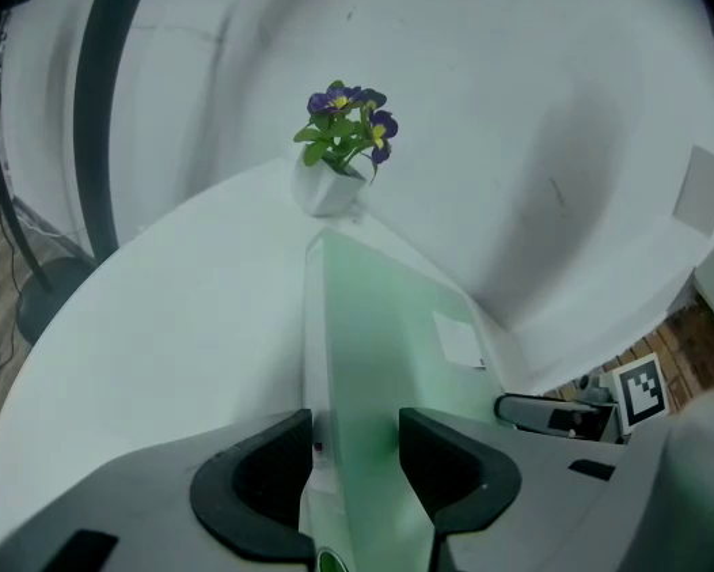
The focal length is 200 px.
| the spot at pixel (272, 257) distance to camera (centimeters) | 17.8 |
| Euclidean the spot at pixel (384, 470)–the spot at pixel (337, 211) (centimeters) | 27.8 |
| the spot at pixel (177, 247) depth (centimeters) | 12.5 |
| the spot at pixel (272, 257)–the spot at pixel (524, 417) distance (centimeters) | 28.6 |
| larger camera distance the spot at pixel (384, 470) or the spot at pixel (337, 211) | spot at pixel (337, 211) |
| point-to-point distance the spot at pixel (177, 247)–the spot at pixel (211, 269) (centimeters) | 3.3 |
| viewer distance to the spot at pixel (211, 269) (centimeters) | 13.5 |
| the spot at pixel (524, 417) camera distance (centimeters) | 14.2 |
